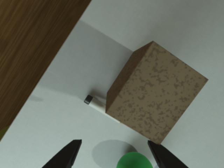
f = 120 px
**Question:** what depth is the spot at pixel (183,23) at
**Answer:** 21.1 centimetres or so.

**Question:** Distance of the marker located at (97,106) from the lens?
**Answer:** The camera is 21.3 centimetres from the marker located at (97,106).

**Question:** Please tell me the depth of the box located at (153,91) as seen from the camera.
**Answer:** The camera is 12.6 centimetres from the box located at (153,91).

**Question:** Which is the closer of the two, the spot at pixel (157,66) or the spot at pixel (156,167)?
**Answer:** It looks like the spot at pixel (157,66) is nearer.

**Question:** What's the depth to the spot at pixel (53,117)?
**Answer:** I'd estimate 23.1 centimetres.

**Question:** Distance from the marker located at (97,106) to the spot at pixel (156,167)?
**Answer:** I get 17.9 centimetres.

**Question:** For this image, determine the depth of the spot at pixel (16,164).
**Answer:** 24.3 centimetres.

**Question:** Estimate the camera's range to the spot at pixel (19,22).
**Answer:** Maybe 36.8 centimetres.

